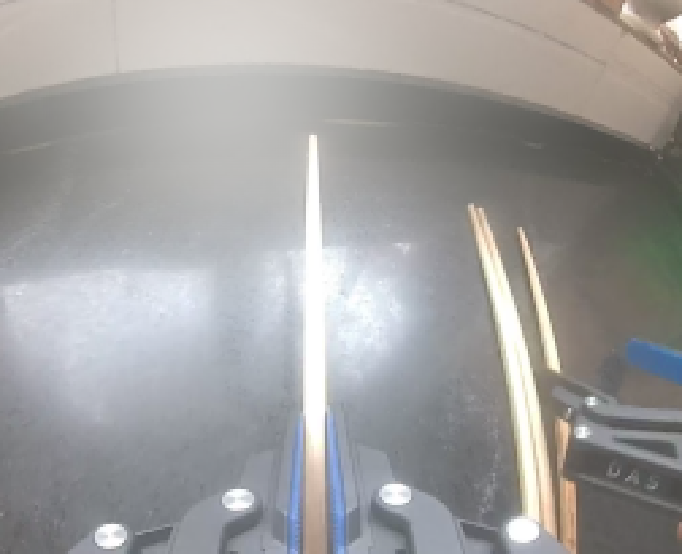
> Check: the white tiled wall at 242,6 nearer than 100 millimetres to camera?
no
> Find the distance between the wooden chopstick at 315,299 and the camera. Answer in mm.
150
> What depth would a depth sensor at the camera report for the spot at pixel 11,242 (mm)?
170
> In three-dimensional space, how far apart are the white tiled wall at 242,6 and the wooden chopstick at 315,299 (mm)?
208
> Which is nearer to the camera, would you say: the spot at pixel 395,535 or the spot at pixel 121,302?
spot at pixel 395,535
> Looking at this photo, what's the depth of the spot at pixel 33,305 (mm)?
152
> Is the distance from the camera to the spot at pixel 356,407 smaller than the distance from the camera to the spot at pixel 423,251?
yes
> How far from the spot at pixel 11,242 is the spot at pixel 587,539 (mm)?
335
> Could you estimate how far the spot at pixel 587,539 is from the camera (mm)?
138
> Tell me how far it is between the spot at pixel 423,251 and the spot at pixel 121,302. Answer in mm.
160
